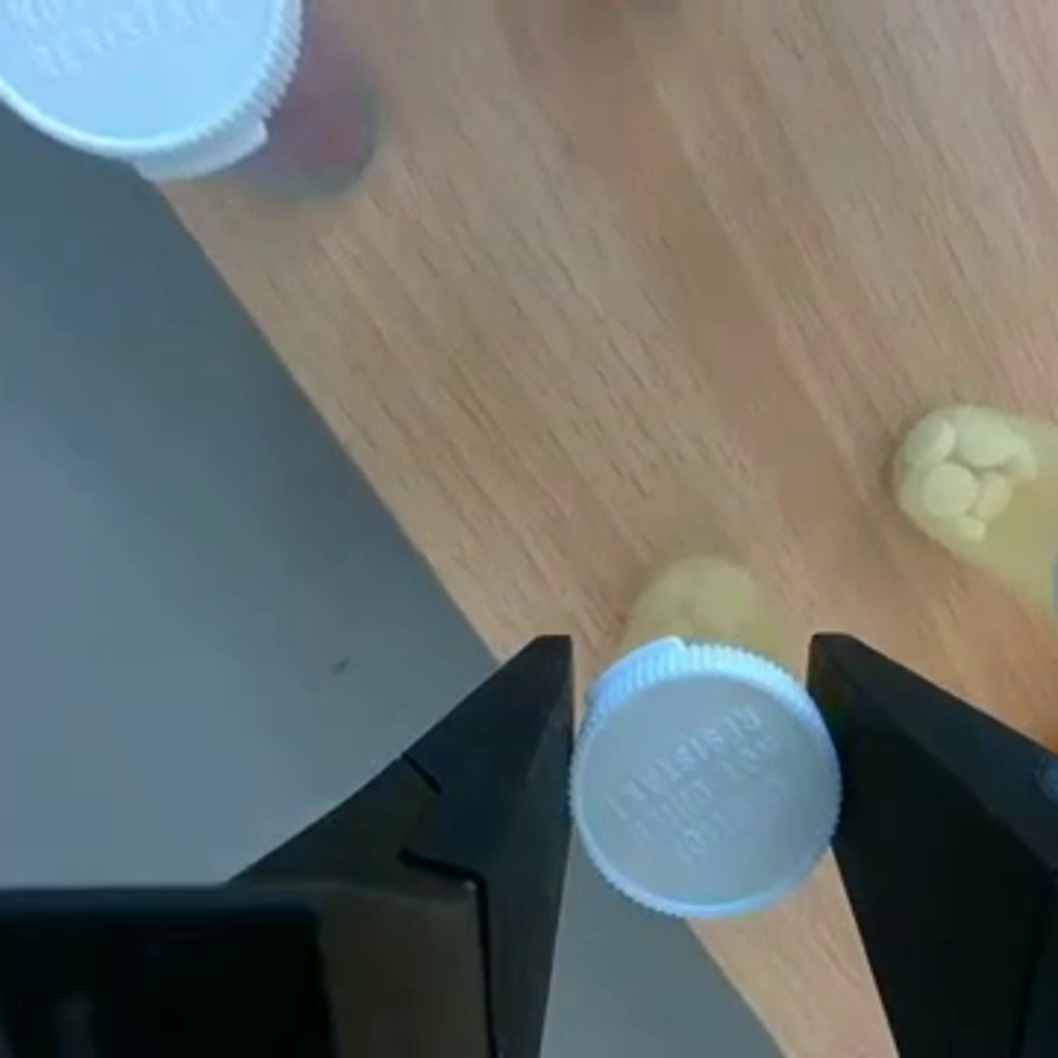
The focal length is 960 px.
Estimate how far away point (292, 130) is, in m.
0.135
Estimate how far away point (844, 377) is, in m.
0.150
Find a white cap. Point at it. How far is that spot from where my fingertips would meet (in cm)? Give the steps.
Where the fingertips would meet: at (714, 691), depth: about 10.9 cm
White cap: at (703, 768), depth: about 9.4 cm
Ahead = object depth - fingertip depth = 9.4 - 10.9 = -1.5 cm
Right of the fingertips: about -0.3 cm
Down from the fingertips: about 0.5 cm
Distance = sqrt(ahead^2 + right^2 + down^2) = sqrt((-1.5)^2 + (-0.3)^2 + 0.5^2) = 1.6 cm
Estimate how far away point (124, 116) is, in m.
0.078
